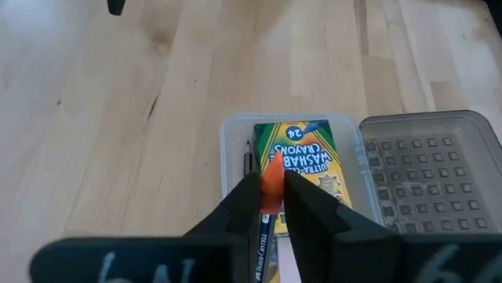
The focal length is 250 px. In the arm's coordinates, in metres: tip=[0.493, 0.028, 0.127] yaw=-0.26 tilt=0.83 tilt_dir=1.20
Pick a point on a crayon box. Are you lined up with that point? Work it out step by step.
Crayon box: pixel (300, 138)
Going straight down, the gripper lands at: (273, 184)
Gap right in the image ≈ 0.048 m
Gap up in the image ≈ 0.074 m
Image right, in the arm's axes = (cos(yaw), sin(yaw)) = (cos(-0.26), sin(-0.26)) = (0.966, -0.257)
Image up, in the arm's axes = (-sin(yaw), cos(yaw)) = (0.257, 0.966)
Move = gap right × image right + gap up × image up = 0.048 × (0.966, -0.257) + 0.074 × (0.257, 0.966) = (0.065, 0.059) m
New position = tip + move = (0.493, 0.028) + (0.065, 0.059) = (0.558, 0.087) m
Length of the move = √(0.065² + 0.059²) = 0.088 m
Lined up (within 0.02 m)? 0.088 ≥ 0.02, so no
